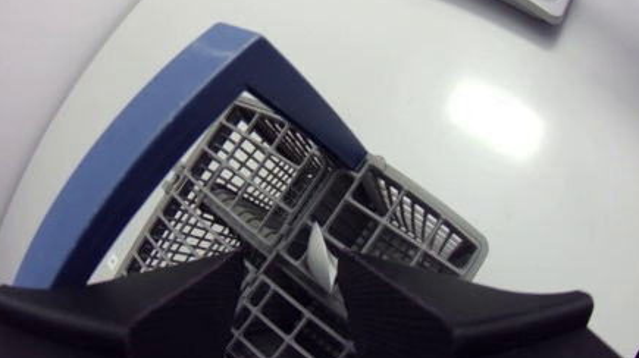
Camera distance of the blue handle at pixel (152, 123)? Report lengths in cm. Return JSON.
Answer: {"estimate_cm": 5.7}
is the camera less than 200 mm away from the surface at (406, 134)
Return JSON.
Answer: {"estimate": false}
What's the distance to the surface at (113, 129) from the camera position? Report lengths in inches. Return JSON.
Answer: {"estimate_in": 2.3}
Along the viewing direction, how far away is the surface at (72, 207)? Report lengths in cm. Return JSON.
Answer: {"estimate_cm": 5.3}
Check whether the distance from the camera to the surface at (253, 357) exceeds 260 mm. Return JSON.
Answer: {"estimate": false}
